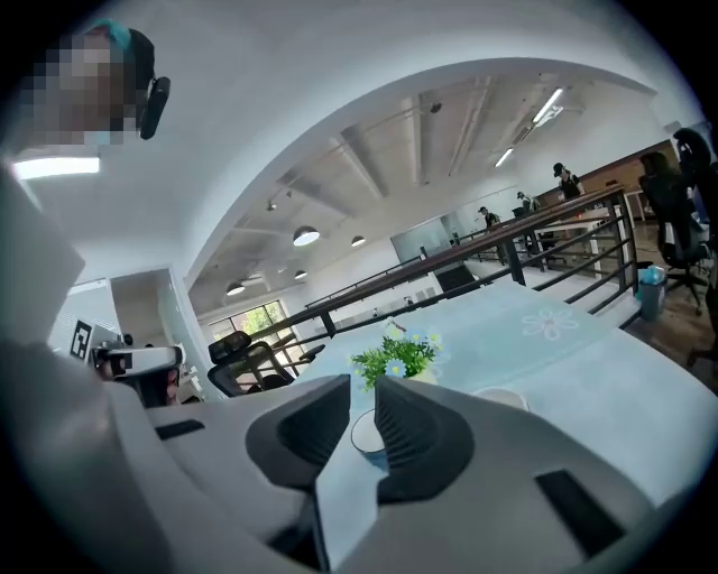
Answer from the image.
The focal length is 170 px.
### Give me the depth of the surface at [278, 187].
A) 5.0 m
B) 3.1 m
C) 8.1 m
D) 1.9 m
B)

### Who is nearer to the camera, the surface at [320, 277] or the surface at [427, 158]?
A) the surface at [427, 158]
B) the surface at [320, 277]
A)

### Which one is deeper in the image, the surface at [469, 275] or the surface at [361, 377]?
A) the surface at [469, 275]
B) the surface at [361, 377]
A)

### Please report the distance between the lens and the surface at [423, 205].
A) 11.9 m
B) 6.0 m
B)

